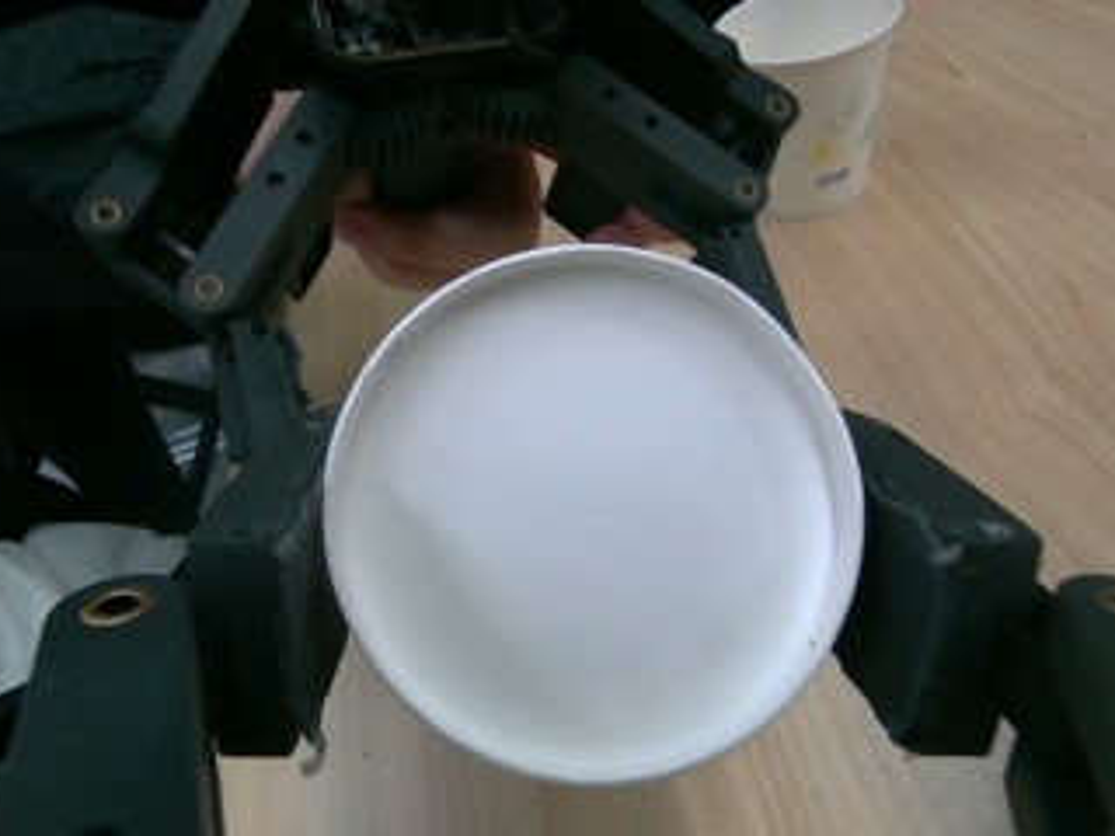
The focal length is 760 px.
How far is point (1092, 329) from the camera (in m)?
0.265
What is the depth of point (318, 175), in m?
0.134
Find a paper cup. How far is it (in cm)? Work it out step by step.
Pixel: (594, 506)
Edge pixels: (408, 699), (780, 327)
Size in pixels = sqrt((780 - 408)^2 + (699 - 327)^2) = 526 px
Actual size: about 5.4 cm
Distance = focal length * actual size / size in pixels = 760 * 5.4 / 526 = 7.8 cm
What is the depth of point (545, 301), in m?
0.081
